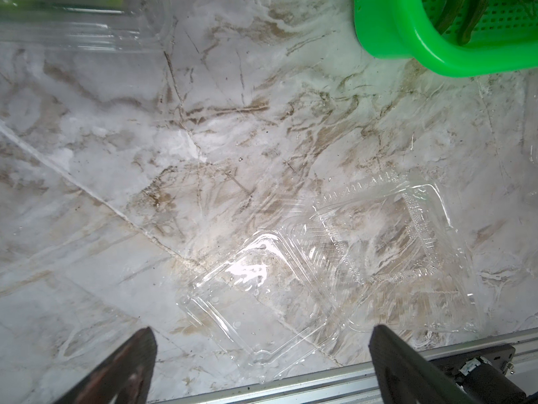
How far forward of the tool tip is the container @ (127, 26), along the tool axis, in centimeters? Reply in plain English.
Depth-wise, along the approach, the container @ (127, 26) lies in front of the fingers by 16.1 centimeters.
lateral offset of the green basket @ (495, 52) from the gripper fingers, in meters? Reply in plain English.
The left/right gap between the gripper fingers and the green basket @ (495, 52) measures 0.159 meters to the right.
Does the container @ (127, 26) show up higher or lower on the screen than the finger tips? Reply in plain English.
In the frame, the container @ (127, 26) appears higher than the finger tips.
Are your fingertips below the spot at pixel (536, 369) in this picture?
No.
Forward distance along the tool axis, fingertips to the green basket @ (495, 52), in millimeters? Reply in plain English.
To be level with the green basket @ (495, 52), the gripper must still advance 123 millimeters.
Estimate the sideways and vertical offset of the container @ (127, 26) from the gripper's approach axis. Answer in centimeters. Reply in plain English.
To center the container @ (127, 26) on the tool axis, the gripper moves 10.9 centimeters to the left and 12.9 centimeters up.
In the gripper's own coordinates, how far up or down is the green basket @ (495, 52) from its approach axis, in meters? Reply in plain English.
For the arm to point straight at the green basket @ (495, 52), its up/down shift in the gripper's frame is 0.108 meters up.
